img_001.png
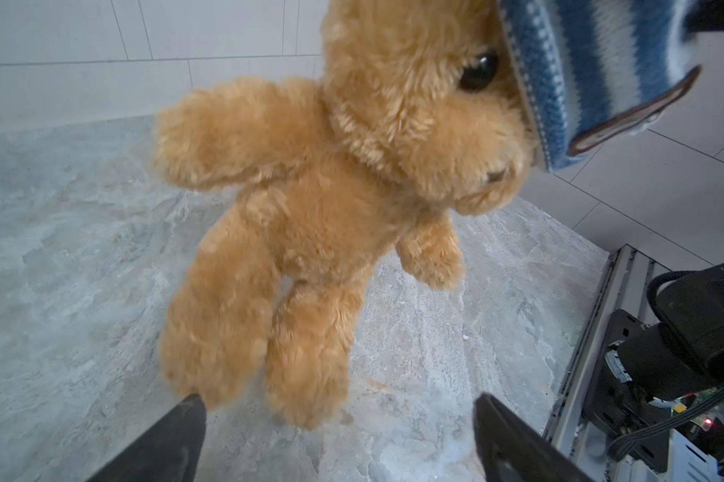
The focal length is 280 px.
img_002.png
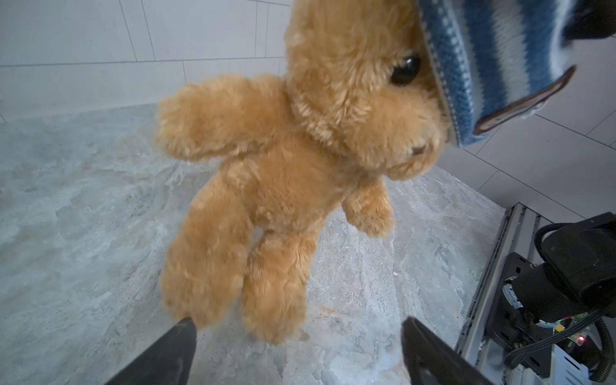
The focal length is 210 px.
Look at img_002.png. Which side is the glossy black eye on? Right.
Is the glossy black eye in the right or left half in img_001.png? Right.
